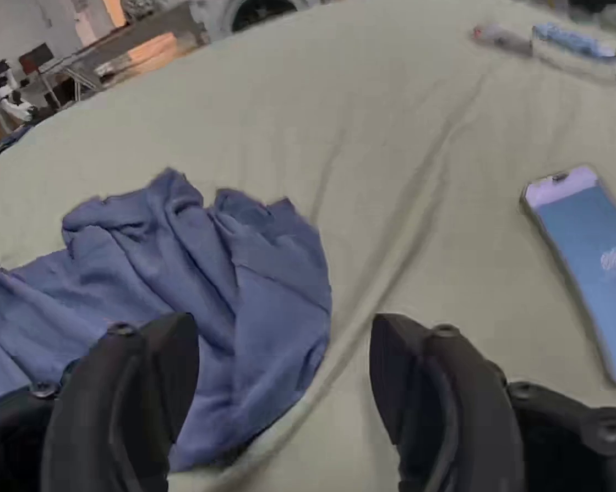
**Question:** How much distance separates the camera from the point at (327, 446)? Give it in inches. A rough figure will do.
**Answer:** 6in

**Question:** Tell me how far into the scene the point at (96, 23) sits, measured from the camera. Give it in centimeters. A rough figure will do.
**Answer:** 409cm

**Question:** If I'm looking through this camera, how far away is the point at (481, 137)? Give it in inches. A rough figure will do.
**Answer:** 10in

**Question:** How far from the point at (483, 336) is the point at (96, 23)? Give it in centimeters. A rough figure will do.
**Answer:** 724cm

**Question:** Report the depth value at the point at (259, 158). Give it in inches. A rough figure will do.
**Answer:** 13in

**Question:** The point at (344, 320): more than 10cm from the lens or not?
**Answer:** yep

